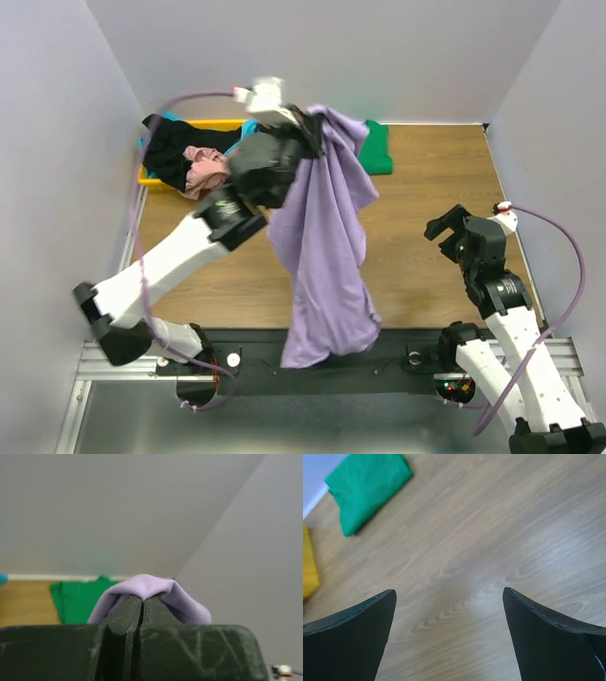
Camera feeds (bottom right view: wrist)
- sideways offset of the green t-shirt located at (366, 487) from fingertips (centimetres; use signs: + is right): -20
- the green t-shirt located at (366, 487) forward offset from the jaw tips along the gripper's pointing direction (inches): 13
